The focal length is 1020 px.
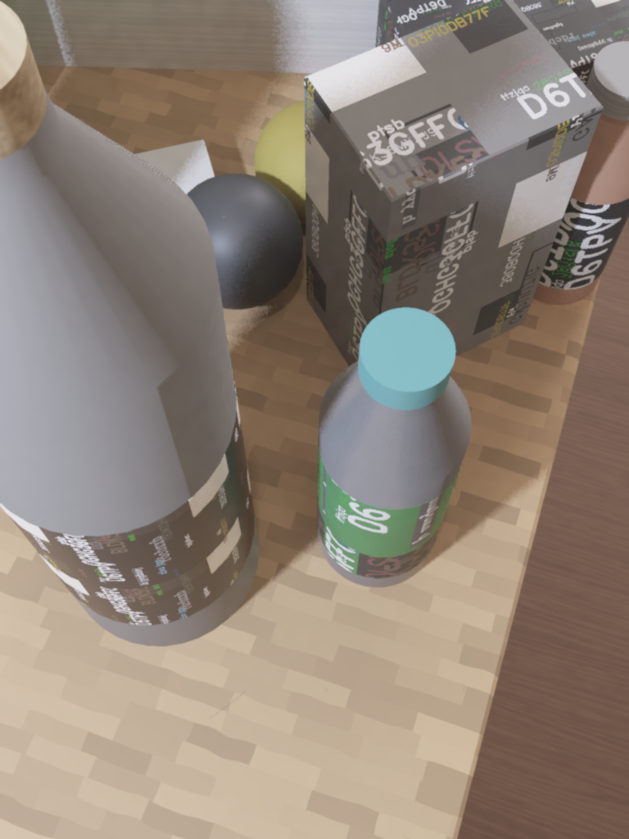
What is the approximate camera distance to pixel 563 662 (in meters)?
1.295

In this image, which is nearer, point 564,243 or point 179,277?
point 179,277

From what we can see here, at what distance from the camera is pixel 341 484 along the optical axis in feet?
1.214

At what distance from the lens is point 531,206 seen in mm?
419

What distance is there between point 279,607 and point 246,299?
14.8 centimetres

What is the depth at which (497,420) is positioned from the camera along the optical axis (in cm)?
50.2

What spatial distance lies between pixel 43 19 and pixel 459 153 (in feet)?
1.014

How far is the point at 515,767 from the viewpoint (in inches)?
48.87

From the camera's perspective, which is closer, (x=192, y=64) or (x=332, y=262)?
(x=332, y=262)

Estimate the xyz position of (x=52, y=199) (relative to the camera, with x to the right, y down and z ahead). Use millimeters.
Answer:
(-55, -46, 214)

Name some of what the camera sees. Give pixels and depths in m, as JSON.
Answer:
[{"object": "box", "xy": [441, 174], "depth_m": 0.366}]

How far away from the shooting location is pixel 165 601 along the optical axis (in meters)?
0.392

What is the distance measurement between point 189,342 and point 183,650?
0.237 metres

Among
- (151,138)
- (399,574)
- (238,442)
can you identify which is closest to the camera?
(238,442)

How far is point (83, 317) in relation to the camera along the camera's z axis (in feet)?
0.755

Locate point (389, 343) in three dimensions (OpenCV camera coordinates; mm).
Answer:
(23, -24, 320)

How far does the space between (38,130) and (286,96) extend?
0.408m

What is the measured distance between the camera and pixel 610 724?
126.3 cm
